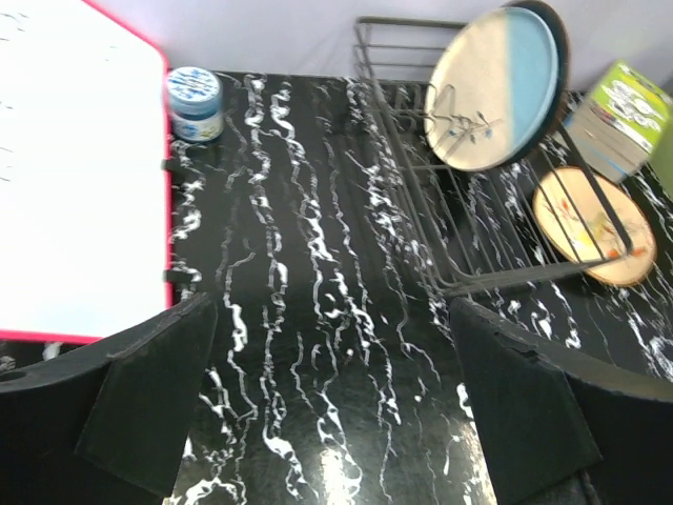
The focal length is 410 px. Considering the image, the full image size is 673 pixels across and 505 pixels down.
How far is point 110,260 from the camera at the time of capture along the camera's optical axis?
38.7 centimetres

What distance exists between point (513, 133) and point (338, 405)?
1.289 feet

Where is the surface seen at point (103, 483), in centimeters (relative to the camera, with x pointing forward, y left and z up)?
(8.0, 4.7, -4.5)

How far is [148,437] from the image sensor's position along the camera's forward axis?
9.8 centimetres

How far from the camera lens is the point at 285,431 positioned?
408 mm

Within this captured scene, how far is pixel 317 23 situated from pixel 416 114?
0.20 m

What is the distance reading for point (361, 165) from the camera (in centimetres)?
58.9

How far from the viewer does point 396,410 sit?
17.40 inches

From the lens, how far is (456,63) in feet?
1.92

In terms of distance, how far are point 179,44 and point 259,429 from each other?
512 mm

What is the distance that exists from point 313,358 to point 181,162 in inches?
11.83

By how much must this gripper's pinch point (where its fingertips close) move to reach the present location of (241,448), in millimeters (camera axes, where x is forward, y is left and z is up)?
(244, 91, -166)

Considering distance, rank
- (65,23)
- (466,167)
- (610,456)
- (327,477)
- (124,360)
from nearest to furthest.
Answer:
(610,456) < (124,360) < (327,477) < (65,23) < (466,167)

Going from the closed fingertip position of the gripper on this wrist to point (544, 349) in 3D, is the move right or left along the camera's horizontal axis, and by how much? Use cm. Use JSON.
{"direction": "right", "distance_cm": 5.0}

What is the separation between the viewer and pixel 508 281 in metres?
0.53

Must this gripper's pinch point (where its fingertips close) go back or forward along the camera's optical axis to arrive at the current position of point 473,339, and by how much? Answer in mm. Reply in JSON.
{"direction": "back", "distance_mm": 22}

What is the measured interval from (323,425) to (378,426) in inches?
2.31

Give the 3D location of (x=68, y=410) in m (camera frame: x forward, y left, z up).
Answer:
(0.069, 0.046, -0.026)

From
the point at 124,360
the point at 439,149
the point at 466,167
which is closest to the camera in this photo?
the point at 124,360

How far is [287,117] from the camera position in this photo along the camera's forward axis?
0.60 m

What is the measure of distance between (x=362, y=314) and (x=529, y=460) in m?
0.40

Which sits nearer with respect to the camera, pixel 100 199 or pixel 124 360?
pixel 124 360

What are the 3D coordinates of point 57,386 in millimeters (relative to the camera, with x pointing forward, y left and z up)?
(67, 46, -21)

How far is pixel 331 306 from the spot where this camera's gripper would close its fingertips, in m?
0.33

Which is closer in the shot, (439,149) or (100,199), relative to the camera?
(100,199)

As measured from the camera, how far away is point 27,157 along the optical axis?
0.36 metres

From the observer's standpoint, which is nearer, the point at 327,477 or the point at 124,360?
the point at 124,360
